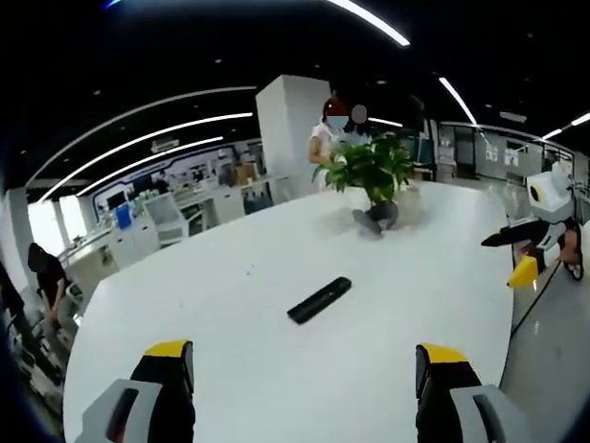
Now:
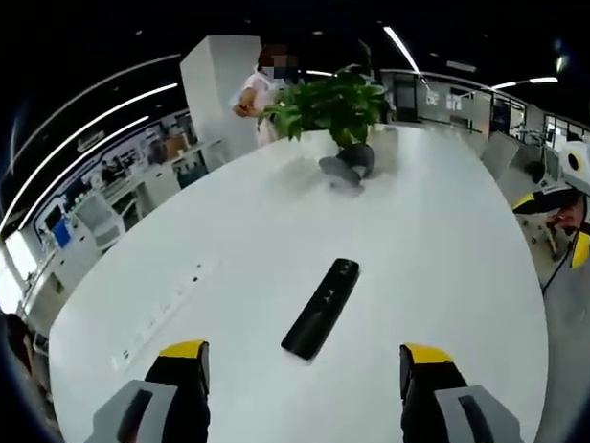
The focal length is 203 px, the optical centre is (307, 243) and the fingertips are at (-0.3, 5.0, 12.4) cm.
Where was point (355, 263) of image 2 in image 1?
[350, 281]
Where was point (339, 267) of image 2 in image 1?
[340, 281]
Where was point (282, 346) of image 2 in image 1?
[287, 313]
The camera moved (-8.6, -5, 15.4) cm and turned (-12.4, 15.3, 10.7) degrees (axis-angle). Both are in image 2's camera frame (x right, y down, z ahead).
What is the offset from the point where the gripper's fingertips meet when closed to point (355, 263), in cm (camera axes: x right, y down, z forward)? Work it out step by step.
Same point in image 1: (350, 281)
Lens distortion: small
Corrected for the turn = (350, 281) rotated by (12.4, -15.3, -10.7) degrees = (297, 233)
Shift in x = 297 - 355 = -58 px
Pixels from centre = 297 - 307 = -10 px
Depth = (focal length * move right - pixels from centre * move ahead) / shift = (203 * (-8.6) - (-10) * 15.4) / (-58) = (-1745.8 - (-154)) / (-58) = -1591.8 / (-58) = 27.4 cm
Right of the camera ≈ 6.7 cm
Down from the camera ≈ 2.7 cm
From the fingertips = (right, down, depth) - fingertips = (6.7, 2.7, 27.4) - (-0.3, 5.0, 12.4) = (7.0, -2.3, 15.0) cm
Would the fingertips close on that exact spot? no
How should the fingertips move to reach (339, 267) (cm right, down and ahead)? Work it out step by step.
Same point in image 1: (340, 281)
Lens distortion: small
Corrected for the turn = (340, 281) rotated by (12.4, -15.3, -10.7) degrees = (288, 235)
Shift in x = 288 - 339 = -51 px
Pixels from centre = 288 - 307 = -19 px
Depth = (focal length * move right - pixels from centre * move ahead) / shift = (203 * (-8.6) - (-19) * 15.4) / (-51) = (-1745.8 - (-292.6)) / (-51) = -1453.2 / (-51) = 28.5 cm
Right of the camera = (x - centre x) * depth / focal length = (339 - 307) * 28.5 / 203 = 4.5 cm
Down from the camera = (y - centre y) * depth / focal length = (267 - 243) * 28.5 / 203 = 3.4 cm
From the fingertips = (right, down, depth) - fingertips = (4.5, 3.4, 28.5) - (-0.3, 5.0, 12.4) = (4.8, -1.6, 16.1) cm
Would the fingertips close on that exact spot? no
